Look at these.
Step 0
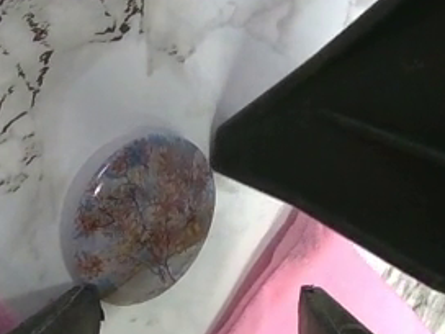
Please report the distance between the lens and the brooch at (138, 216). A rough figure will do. ~152 millimetres.
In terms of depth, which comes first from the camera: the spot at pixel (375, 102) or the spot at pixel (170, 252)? The spot at pixel (375, 102).
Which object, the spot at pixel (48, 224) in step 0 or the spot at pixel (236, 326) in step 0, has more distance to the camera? The spot at pixel (236, 326) in step 0.
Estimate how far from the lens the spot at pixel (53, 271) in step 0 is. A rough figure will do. ~143 millimetres.
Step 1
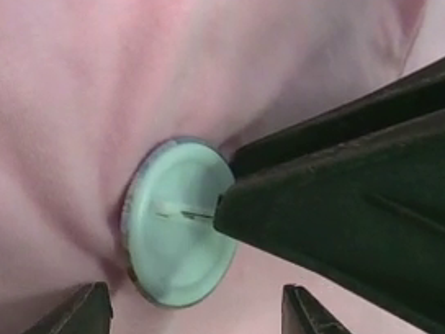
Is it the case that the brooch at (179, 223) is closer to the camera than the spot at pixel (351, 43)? Yes.
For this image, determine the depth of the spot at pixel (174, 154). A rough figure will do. ~156 millimetres.
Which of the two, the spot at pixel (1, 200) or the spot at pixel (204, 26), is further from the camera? The spot at pixel (204, 26).
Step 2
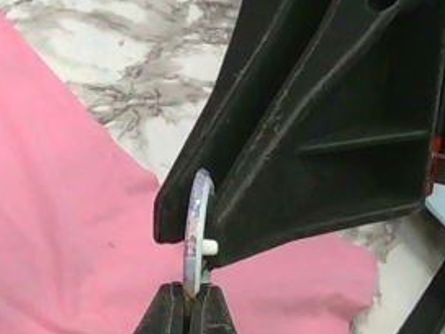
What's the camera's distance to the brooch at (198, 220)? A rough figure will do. ~138 millimetres.
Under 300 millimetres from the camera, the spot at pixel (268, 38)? Yes.
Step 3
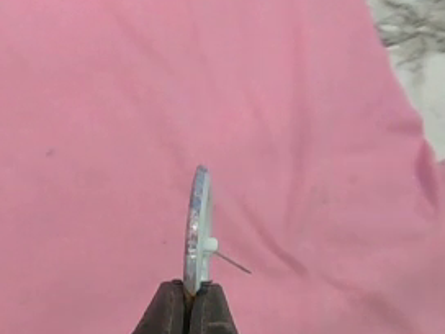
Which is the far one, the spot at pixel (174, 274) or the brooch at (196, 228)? The spot at pixel (174, 274).
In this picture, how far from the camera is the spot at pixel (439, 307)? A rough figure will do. ~462 millimetres.
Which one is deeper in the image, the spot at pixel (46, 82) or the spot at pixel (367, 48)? The spot at pixel (367, 48).
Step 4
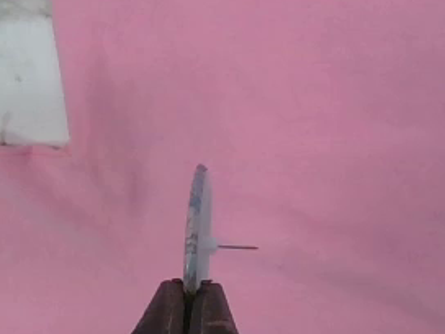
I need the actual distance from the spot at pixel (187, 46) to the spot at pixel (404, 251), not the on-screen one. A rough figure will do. ~112 millimetres.
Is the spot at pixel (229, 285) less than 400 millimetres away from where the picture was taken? Yes.
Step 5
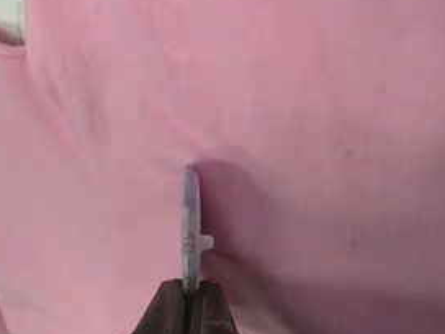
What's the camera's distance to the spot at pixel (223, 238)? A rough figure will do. ~159 millimetres.
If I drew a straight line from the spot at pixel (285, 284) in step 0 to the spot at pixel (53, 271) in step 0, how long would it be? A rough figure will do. ~84 millimetres.
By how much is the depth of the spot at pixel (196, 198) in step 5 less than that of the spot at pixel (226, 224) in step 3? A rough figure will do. 268 millimetres.
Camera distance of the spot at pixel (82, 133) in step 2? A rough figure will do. ~551 millimetres.
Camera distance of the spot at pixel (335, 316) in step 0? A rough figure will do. ~118 millimetres.
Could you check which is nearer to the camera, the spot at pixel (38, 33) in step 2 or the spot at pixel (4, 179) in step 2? The spot at pixel (4, 179) in step 2.
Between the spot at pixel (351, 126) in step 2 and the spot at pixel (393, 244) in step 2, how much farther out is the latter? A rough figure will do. ~484 millimetres.
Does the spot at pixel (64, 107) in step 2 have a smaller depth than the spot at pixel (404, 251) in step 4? No.
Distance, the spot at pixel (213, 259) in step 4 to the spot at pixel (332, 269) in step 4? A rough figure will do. ~48 millimetres.
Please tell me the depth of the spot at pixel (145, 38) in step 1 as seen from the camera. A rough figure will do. ~145 millimetres.
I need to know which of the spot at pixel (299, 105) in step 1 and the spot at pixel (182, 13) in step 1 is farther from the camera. The spot at pixel (299, 105) in step 1.
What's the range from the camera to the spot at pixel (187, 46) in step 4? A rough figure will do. ~245 millimetres.
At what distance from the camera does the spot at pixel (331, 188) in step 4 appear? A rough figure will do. ~241 millimetres.
